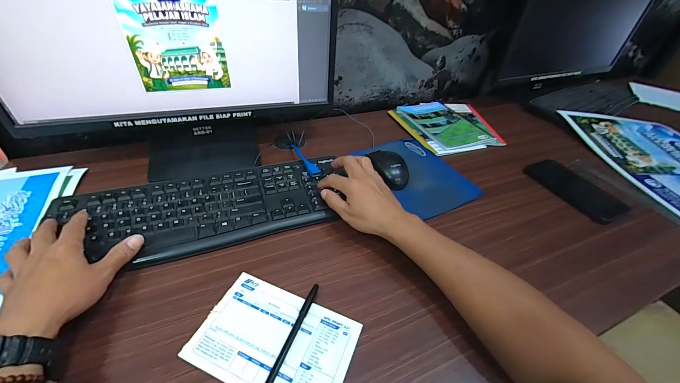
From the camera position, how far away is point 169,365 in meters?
0.29

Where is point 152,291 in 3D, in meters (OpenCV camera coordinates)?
(-0.225, 0.119, 0.343)

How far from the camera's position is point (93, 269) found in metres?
0.31

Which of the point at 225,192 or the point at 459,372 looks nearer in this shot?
the point at 459,372

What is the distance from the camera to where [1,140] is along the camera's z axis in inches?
19.50

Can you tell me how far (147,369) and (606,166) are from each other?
0.90 meters

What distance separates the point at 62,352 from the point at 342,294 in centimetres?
29.0

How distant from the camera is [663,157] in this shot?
703 mm

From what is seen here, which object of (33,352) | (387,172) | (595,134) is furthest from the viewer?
(595,134)

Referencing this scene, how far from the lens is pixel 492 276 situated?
30.4 centimetres

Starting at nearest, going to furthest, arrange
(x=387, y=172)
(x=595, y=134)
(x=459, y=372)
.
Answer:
(x=459, y=372) < (x=387, y=172) < (x=595, y=134)

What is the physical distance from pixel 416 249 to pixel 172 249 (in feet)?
1.03

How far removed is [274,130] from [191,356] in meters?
0.48

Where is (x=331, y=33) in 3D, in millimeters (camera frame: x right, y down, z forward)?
(-14, -270, 489)

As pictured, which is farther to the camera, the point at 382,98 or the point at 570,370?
the point at 382,98

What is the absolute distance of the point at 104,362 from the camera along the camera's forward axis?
0.935 feet

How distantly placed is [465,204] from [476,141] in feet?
0.69

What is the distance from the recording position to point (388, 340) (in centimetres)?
32.0

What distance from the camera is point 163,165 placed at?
0.50m

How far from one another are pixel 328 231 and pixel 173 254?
0.21m

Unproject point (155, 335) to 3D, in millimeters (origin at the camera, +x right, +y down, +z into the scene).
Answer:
(-198, 154, 308)

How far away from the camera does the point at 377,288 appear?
1.196 ft

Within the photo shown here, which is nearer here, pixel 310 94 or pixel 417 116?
pixel 310 94
